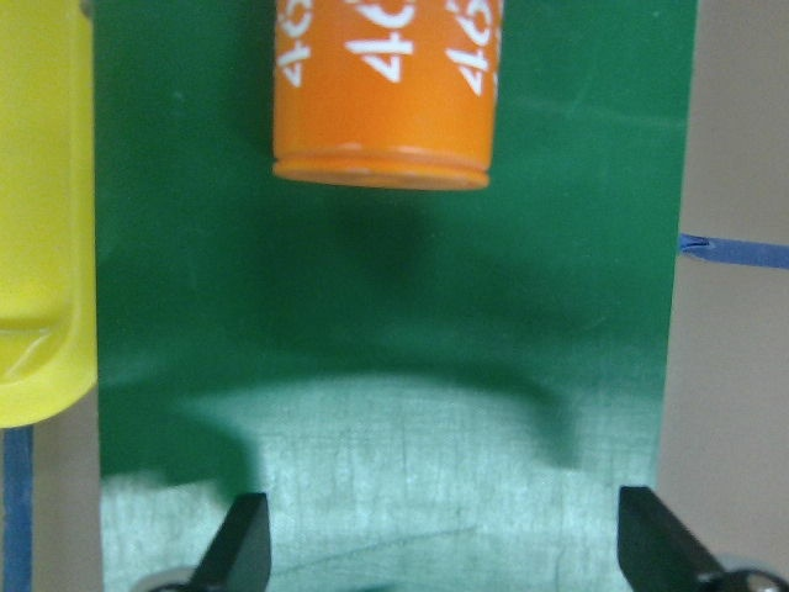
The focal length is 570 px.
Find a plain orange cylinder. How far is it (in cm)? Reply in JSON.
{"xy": [387, 83], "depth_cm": 10.8}
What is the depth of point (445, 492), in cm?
15.6
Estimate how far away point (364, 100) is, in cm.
10.9
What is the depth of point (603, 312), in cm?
15.7
